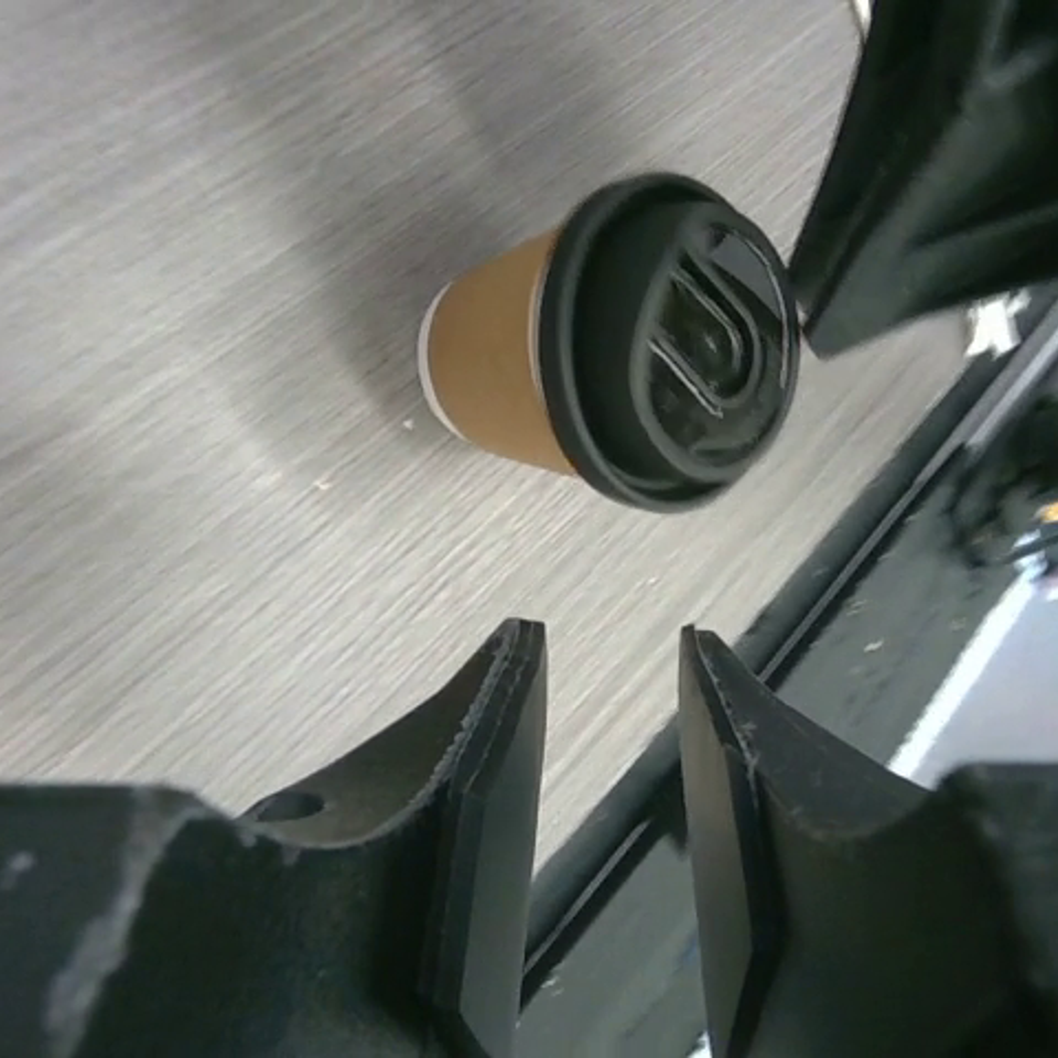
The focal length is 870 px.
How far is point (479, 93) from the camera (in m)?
0.284
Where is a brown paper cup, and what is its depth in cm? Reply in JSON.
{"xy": [481, 384], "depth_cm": 23.8}
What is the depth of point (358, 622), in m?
0.280
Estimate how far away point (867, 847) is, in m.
0.045
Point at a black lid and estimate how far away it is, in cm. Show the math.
Pixel: (666, 318)
Opposite edges: (670, 177), (670, 508)
Span in pixels = 508 - 177 = 331 px
Actual span ≈ 8.4 cm
Depth = focal length × actual span / span in pixels = 870 × 8.4 / 331 = 22.1 cm
